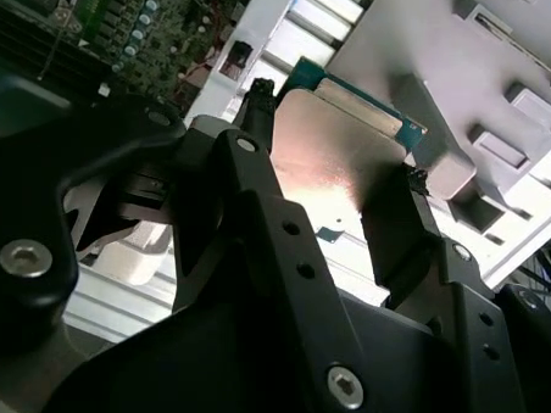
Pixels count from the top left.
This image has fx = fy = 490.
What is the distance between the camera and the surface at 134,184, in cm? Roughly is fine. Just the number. 10
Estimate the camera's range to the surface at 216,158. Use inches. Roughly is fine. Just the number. 4
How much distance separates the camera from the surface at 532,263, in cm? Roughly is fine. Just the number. 138
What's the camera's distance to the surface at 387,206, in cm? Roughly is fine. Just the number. 15
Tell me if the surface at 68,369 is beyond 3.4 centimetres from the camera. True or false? True
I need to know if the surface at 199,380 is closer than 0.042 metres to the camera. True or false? False
